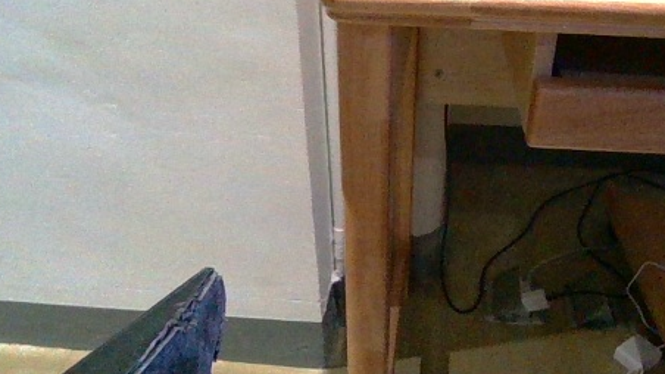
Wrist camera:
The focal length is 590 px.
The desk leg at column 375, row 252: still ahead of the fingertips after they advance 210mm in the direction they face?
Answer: Yes.
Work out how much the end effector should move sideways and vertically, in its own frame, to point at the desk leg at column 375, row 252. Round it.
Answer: Shift 3cm to the left and 23cm down.
